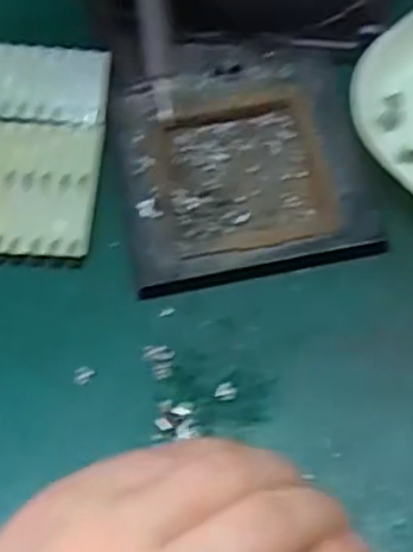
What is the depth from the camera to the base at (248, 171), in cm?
31.6
